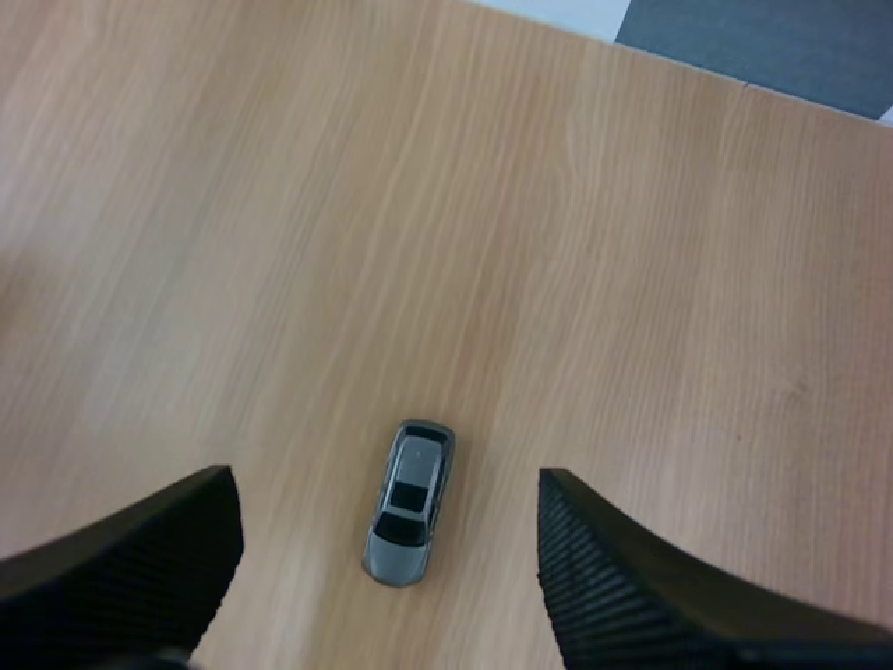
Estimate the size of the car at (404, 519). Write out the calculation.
Real span ≈ 6.8 cm
Opposite edges: (388, 585), (429, 421)
Span in pixels = √((429 − 388)² + (585 − 421)²) = 169 px
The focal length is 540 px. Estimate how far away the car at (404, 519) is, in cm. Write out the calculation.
Distance from the camera = focal length × real span / span in pixels = 540 × 6.8 / 169 = 21.7 cm
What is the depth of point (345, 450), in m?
0.24
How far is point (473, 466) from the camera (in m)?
0.24
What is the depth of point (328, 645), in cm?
22.2
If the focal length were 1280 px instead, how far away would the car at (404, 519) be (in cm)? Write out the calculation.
Distance from the camera = focal length × real span / span in pixels = 1280 × 6.8 / 169 = 51.5 cm
